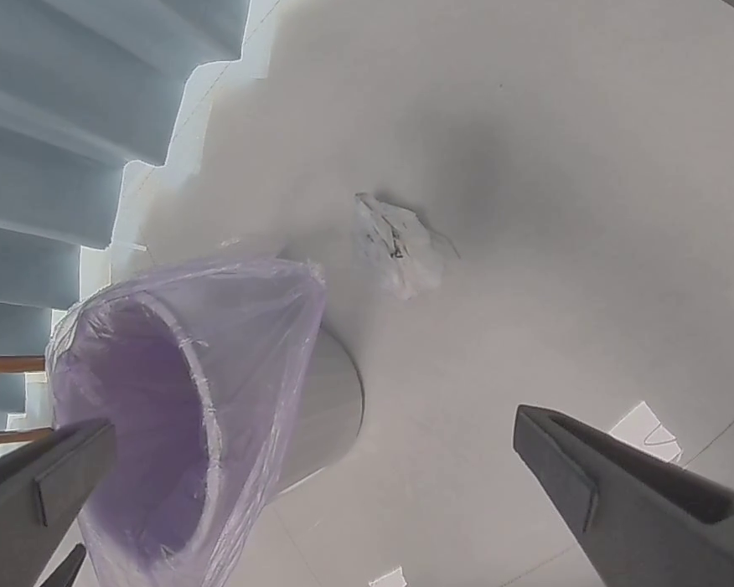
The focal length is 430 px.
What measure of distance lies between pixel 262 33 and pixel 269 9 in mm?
47

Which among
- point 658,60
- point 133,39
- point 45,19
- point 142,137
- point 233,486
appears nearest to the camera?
point 233,486

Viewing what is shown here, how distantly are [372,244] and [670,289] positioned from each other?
0.276 meters

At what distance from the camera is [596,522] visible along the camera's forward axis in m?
0.077

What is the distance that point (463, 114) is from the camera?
43.5cm

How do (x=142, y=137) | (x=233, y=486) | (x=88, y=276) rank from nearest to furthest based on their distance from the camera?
(x=233, y=486)
(x=142, y=137)
(x=88, y=276)

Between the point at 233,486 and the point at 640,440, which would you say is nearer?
the point at 233,486

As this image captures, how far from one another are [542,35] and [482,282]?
0.267 metres

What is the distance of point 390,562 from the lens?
44.8 cm

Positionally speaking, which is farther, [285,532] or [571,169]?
[285,532]

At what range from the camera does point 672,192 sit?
340 millimetres

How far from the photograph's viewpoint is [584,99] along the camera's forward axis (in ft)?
1.233

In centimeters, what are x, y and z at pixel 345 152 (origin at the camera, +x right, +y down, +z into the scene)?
(-2.4, -16.8, 50.3)

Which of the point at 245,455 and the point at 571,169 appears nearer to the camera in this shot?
the point at 245,455

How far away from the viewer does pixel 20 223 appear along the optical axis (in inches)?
21.32

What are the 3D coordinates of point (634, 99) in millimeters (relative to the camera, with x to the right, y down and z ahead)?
(260, -173, 353)

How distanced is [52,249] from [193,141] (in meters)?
0.364

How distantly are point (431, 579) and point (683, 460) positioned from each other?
270 millimetres

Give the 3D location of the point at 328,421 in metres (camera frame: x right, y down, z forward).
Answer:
(-0.034, 0.119, 0.401)

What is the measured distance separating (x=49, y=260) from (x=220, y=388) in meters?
0.660

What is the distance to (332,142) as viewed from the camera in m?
0.512

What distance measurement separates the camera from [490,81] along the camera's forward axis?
420 millimetres

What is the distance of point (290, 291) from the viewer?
0.975ft
